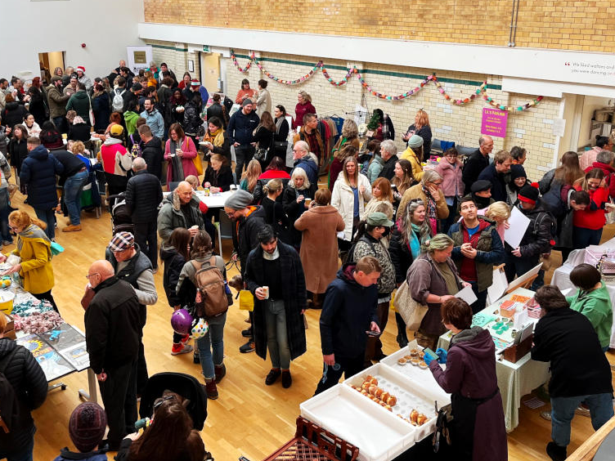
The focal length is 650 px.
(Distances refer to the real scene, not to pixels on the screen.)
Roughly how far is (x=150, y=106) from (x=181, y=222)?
5.03m

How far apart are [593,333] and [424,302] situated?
1.35 m

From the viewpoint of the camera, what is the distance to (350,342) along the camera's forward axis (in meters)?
5.06

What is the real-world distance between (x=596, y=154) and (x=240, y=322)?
17.8 ft

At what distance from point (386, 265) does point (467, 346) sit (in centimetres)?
196

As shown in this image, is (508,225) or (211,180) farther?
(211,180)

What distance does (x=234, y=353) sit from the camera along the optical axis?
6689 millimetres

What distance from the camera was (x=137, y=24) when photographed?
66.1 feet

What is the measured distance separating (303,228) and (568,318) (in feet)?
9.51

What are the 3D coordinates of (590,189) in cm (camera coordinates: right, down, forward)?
(307, -45, 718)

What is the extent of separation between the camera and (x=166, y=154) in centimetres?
943

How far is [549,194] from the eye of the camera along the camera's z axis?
7195mm

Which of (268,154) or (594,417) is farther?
(268,154)

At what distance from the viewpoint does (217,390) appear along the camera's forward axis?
598 cm

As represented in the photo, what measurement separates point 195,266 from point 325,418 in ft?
5.97

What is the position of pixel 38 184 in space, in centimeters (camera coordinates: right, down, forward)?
(-366, -63, 873)

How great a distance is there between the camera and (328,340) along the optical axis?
16.2 feet

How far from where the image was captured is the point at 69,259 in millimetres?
9055

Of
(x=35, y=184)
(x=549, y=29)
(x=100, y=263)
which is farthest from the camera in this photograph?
(x=549, y=29)

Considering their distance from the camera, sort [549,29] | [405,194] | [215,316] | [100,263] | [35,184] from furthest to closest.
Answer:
[549,29] > [35,184] > [405,194] > [215,316] > [100,263]

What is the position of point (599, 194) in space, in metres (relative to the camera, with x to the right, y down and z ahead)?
(3.21, -0.39, 7.25)

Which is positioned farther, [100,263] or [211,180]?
[211,180]

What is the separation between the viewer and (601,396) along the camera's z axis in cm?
470
